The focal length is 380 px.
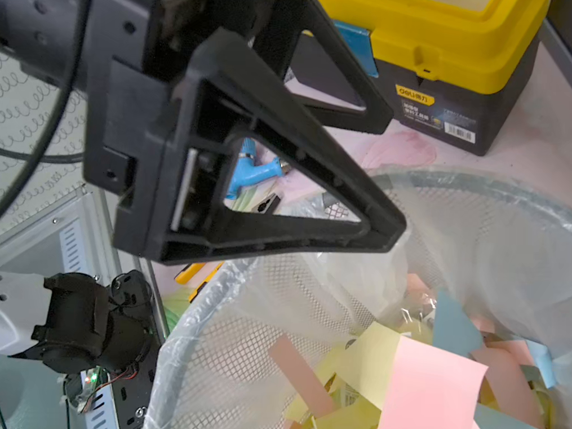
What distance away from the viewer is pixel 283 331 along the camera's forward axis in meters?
0.248

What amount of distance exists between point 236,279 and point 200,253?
0.083 meters

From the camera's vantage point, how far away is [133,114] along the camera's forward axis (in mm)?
112

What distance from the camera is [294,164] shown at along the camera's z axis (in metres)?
0.130

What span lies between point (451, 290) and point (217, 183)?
193 millimetres

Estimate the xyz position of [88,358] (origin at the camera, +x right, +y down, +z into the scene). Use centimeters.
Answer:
(-20.7, 14.8, 45.3)

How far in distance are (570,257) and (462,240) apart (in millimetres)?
57

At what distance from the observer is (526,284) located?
0.188 meters

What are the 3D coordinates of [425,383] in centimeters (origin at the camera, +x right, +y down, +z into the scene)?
(7.8, 8.9, 19.6)

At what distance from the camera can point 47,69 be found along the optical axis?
138 millimetres

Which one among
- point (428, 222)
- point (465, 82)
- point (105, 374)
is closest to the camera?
point (428, 222)

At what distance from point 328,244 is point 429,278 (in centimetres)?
13.8

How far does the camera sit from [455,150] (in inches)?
18.98

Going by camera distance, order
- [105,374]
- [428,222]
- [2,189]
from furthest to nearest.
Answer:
[2,189]
[105,374]
[428,222]

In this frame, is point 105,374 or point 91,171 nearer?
point 91,171

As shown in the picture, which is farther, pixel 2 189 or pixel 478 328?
pixel 2 189

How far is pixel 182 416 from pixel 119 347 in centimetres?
34.1

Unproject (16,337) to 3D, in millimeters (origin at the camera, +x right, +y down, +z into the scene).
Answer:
(-243, 109, 404)

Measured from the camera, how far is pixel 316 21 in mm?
169

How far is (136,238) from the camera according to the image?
4.57 inches

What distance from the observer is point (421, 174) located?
0.597 ft

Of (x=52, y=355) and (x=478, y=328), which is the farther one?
(x=52, y=355)

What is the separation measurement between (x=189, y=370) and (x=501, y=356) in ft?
0.738
